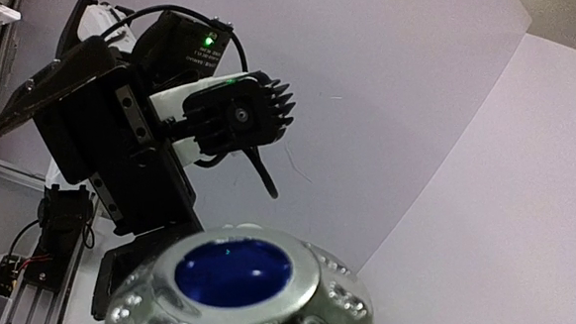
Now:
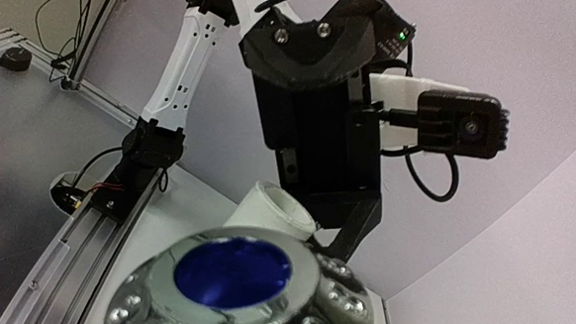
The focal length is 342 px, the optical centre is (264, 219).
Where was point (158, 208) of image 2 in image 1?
[91, 265]
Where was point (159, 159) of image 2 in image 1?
[72, 220]
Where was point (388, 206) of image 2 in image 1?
[317, 198]
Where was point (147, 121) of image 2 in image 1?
[50, 188]
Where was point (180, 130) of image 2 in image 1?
[83, 187]
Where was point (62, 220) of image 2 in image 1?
[2, 304]
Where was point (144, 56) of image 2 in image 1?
hidden
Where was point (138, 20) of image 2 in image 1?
hidden
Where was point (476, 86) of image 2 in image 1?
[372, 56]
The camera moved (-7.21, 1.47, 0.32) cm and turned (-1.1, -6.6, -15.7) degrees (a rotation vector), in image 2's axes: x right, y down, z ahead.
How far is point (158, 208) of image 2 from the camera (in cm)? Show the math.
In image 1: (91, 265)
Lens distortion: too large to triangulate
Depth ≈ 63.5 cm
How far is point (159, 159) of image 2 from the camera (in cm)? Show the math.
In image 1: (72, 220)
Lens distortion: too large to triangulate
Depth ≈ 53.3 cm
